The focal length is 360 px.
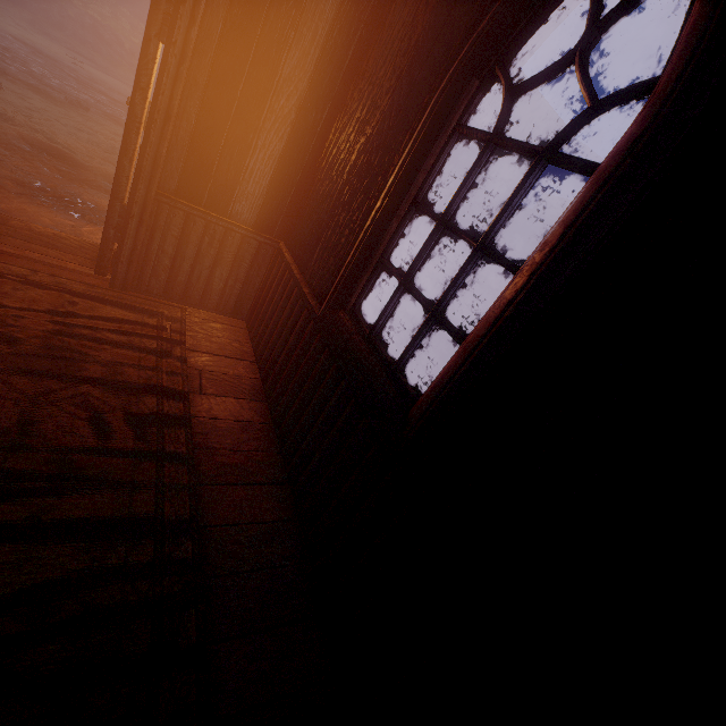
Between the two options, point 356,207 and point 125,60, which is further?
point 125,60

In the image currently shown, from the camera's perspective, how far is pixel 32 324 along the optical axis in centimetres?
221

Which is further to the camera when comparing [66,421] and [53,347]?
[53,347]

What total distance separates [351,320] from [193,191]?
70.0 inches

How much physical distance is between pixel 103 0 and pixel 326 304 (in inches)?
1253

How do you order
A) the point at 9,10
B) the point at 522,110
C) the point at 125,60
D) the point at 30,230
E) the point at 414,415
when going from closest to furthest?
the point at 414,415, the point at 30,230, the point at 9,10, the point at 125,60, the point at 522,110

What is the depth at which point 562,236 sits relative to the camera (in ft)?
3.66

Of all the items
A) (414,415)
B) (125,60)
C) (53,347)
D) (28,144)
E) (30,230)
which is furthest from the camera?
(125,60)

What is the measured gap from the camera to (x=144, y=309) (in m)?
2.89

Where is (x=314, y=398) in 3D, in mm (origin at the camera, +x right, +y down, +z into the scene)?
(-294, 218, 2213)

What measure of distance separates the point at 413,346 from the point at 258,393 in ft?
5.14

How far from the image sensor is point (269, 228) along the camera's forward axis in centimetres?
315

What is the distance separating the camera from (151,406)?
215 centimetres

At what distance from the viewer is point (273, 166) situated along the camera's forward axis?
2.87 m

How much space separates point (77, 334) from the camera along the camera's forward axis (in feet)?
7.65

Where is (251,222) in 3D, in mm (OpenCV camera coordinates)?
(-945, -1185, 3070)

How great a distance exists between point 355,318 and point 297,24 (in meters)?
2.05

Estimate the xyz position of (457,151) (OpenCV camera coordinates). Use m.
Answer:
(0.47, -1.06, 1.81)

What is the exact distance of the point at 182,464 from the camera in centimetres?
197

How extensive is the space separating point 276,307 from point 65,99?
12.6 metres

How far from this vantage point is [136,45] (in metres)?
20.5

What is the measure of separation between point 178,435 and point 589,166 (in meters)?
2.29
